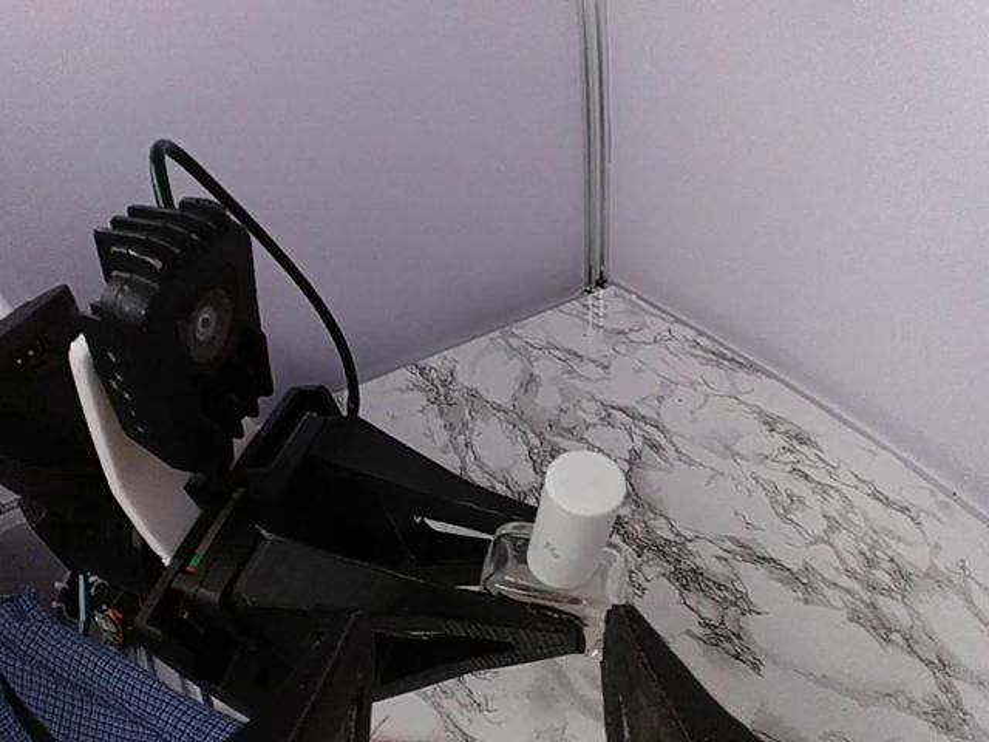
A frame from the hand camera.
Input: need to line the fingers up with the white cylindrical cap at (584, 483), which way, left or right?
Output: Right
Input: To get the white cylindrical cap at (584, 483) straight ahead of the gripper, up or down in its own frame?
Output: Up
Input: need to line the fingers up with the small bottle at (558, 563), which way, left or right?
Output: Right
